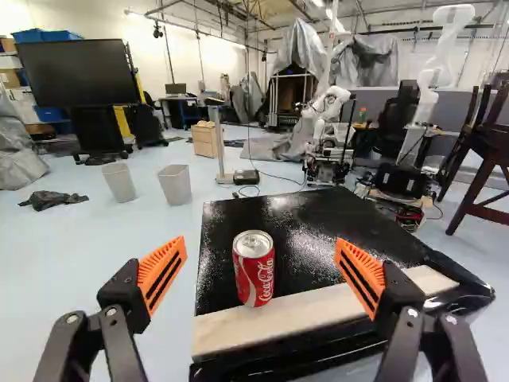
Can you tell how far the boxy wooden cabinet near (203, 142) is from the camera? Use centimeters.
355.1 cm.
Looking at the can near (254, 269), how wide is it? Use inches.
2.2 in.
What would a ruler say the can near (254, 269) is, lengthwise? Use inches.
4.6 in.
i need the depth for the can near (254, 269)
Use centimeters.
24.9 cm.
